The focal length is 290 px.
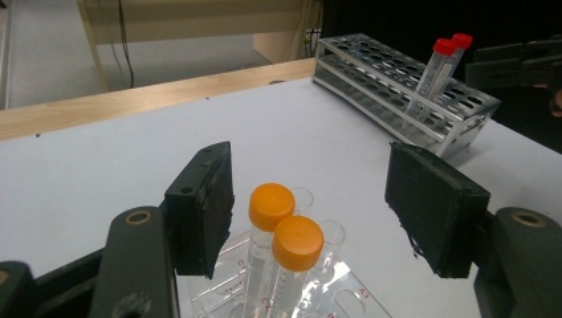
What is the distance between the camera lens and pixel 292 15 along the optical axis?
5.582 ft

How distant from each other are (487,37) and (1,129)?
1.21 m

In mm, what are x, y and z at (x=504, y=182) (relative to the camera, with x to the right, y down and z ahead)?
(279, 29, 356)

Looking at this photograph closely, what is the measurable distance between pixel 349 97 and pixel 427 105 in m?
0.12

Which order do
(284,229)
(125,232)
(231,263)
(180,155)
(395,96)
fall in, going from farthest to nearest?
1. (395,96)
2. (180,155)
3. (231,263)
4. (284,229)
5. (125,232)

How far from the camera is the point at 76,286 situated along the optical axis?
63 millimetres

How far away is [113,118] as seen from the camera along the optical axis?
1.154 feet

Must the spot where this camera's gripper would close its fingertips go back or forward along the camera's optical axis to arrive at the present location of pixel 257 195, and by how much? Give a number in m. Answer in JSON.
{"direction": "forward", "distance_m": 0.019}

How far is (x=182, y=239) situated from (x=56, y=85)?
2.01m

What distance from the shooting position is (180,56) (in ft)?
7.00

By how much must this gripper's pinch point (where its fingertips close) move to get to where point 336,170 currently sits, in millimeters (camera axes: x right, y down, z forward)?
(54, 11, 223)

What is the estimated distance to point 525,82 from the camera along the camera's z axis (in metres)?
0.25

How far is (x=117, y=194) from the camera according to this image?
269 mm

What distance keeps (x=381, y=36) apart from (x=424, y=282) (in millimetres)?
1293

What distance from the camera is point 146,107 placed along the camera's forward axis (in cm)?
41.5

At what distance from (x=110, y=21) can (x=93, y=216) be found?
1.32 meters

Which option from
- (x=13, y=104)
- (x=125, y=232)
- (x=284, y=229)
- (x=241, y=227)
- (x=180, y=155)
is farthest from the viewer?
(x=13, y=104)

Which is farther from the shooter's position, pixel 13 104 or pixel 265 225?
pixel 13 104

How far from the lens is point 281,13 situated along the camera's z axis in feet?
5.46

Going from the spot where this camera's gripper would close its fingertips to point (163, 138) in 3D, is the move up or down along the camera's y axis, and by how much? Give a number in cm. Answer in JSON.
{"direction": "up", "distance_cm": 2.6}

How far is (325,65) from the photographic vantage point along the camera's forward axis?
1.490 ft

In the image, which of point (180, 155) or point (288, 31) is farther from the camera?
point (288, 31)

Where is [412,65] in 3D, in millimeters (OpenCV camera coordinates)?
(191, -136, 415)

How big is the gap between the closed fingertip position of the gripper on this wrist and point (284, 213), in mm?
28

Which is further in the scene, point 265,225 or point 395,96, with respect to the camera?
point 395,96

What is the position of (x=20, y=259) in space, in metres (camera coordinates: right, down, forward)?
(-0.194, 0.074, 0.213)

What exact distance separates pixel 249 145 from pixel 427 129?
0.22 m
